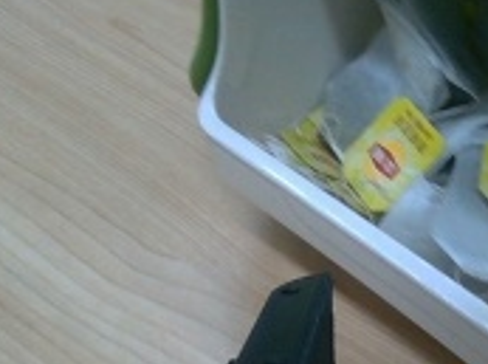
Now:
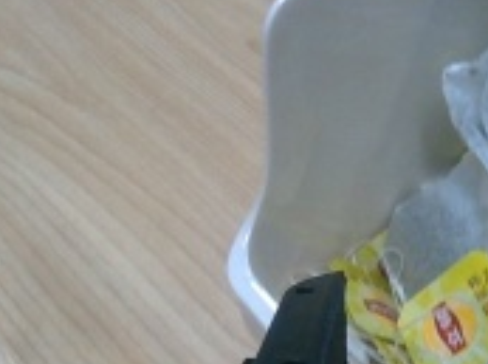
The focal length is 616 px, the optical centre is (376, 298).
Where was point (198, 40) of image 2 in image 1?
[60, 22]
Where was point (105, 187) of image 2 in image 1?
out of view
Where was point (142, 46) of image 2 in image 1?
[2, 31]
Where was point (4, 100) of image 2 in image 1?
out of view
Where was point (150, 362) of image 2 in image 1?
[31, 313]
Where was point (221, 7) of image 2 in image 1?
out of view
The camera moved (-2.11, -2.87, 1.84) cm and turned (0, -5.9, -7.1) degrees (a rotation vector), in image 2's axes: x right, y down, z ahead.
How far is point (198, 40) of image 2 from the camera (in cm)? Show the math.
In image 1: (60, 22)
Lens distortion: small
Without the rotation = (60, 22) rotated by (0, 5.9, 7.1) degrees = (170, 2)
Parallax in y = 2 - 40 = -38 px
Pixels from centre = 2 - 298 = -296 px
Depth = (focal length * move down - pixels from centre * move ahead) / parallax = (616 * (-2.87) - (-296) * 1.84) / (-38) = (-1767.92 - (-544.64)) / (-38) = -1223.28 / (-38) = 32.2 cm
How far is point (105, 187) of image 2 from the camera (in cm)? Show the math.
In image 1: out of view, so can't triangulate
Depth by eye: about 24.7 cm
